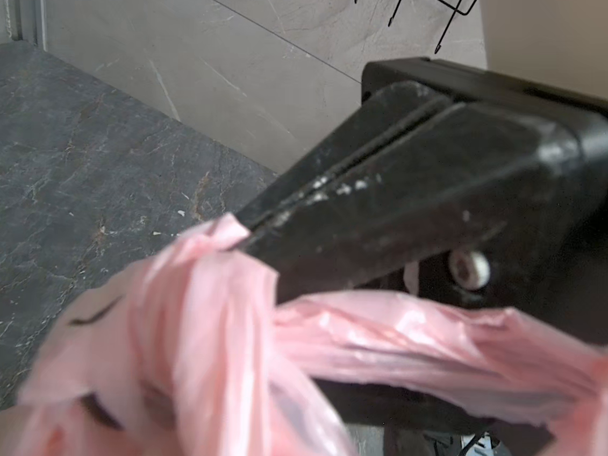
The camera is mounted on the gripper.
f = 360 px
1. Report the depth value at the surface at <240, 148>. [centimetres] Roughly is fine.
70 cm
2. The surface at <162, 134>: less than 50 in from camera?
yes
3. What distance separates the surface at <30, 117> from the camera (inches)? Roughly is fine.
20 in
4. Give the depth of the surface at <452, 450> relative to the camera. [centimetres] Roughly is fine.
37 cm
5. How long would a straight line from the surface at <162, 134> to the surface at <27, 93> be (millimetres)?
170 mm
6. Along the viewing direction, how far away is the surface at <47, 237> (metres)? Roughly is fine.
0.40 m
